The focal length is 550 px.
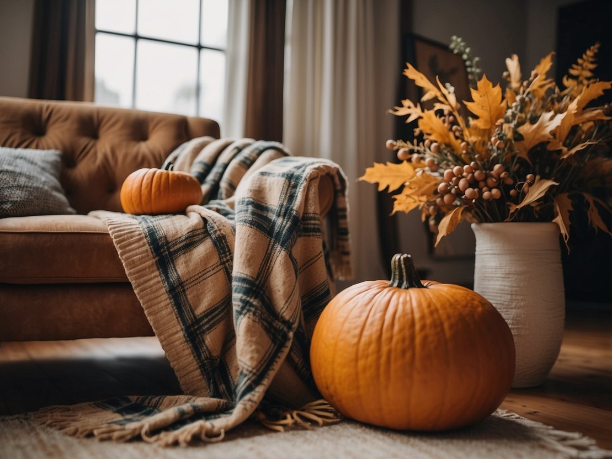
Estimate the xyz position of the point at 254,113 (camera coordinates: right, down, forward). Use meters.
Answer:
(-0.26, -0.60, 2.84)

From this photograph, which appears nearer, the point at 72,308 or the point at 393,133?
the point at 72,308

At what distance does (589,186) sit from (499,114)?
0.32 m

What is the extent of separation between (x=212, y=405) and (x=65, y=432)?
0.84 ft

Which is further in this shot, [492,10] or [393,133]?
[492,10]

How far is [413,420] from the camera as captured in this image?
95cm

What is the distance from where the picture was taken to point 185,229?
4.10 ft

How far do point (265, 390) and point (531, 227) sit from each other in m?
0.78

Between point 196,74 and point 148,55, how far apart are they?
0.26 m

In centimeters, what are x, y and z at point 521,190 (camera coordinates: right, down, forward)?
(51, -9, 132)

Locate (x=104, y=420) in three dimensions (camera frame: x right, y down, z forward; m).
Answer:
(-0.37, 0.35, 1.00)

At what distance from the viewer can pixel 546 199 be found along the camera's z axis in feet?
4.57

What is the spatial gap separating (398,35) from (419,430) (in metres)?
2.95

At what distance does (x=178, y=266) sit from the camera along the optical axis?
1.20 meters

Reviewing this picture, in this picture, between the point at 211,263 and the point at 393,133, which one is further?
the point at 393,133

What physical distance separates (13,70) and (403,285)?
6.84 feet

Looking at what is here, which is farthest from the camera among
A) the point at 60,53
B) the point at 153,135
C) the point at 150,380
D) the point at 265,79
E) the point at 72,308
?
the point at 265,79

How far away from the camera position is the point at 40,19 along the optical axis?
2331mm

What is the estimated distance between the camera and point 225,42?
9.71 feet

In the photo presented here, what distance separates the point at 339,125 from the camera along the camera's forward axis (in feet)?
10.1

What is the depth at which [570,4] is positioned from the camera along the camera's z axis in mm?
3821

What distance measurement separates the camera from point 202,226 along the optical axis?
1.27 meters

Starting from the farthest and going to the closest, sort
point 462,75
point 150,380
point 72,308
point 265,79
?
point 462,75
point 265,79
point 150,380
point 72,308
